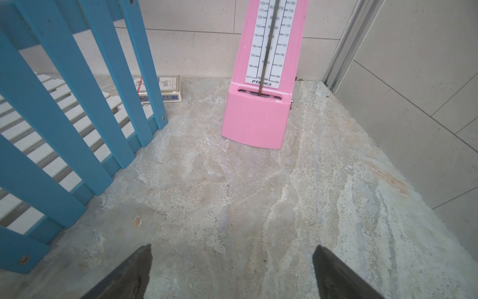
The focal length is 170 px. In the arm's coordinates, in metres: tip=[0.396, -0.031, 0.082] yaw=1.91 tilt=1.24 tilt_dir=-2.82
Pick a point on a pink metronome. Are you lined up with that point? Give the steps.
Pink metronome: at (259, 96)
Where the gripper would land if lowered straight down: (229, 279)
Gap right in the image ≈ 0.030 m
Gap up in the image ≈ 0.163 m
Image right, in the arm's axes = (cos(yaw), sin(yaw)) = (cos(1.91), sin(1.91)) = (-0.333, 0.943)
Image up, in the arm's axes = (-sin(yaw), cos(yaw)) = (-0.943, -0.333)
Move = gap right × image right + gap up × image up = 0.030 × (-0.333, 0.943) + 0.163 × (-0.943, -0.333) = (-0.164, -0.026) m
New position = tip + move = (0.396, -0.031) + (-0.164, -0.026) = (0.232, -0.057) m
Length of the move = √((-0.164)² + (-0.026)²) = 0.166 m
Lined up (within 0.02 m)? 0.166 ≥ 0.02, so no
